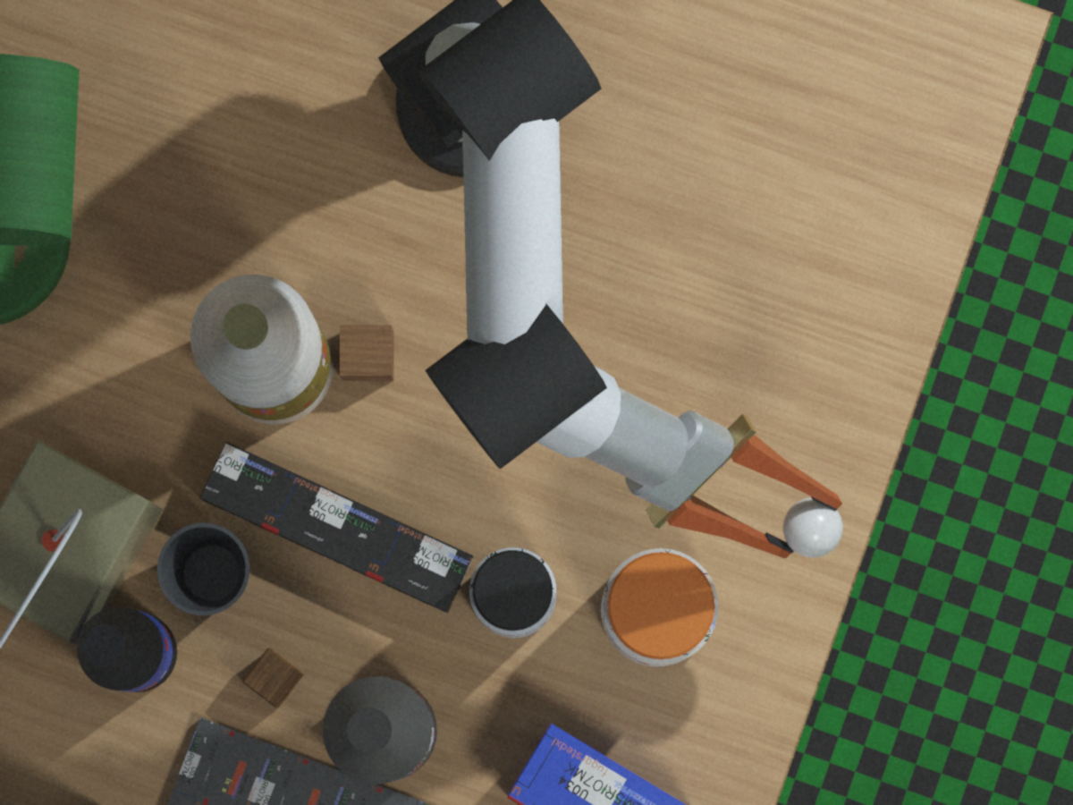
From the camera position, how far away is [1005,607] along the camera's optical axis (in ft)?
12.547

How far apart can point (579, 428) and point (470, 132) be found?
21.5 centimetres

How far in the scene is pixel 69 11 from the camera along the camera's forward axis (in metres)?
3.121

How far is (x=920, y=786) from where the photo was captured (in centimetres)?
381.1

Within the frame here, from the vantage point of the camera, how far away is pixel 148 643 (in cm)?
292.6

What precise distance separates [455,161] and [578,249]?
0.117m

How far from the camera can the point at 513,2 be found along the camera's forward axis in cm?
267.0

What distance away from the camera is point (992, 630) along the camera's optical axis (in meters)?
3.823

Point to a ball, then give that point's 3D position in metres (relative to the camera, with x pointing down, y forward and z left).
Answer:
[812,529], at (0.090, 2.897, -0.195)

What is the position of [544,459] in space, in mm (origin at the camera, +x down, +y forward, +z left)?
(43, 3092, -6)

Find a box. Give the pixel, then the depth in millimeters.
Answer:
[336,527], 3051 millimeters

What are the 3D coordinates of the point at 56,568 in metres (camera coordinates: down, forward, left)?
(0.121, 2.975, 0.349)

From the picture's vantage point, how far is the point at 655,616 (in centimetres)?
295.7

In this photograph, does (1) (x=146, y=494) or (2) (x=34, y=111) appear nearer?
(2) (x=34, y=111)

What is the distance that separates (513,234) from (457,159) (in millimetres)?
422

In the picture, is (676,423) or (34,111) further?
(676,423)

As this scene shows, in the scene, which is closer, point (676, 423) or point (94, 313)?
point (676, 423)

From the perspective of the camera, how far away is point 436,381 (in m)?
2.672

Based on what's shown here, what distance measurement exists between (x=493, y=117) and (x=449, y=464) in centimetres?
50.4
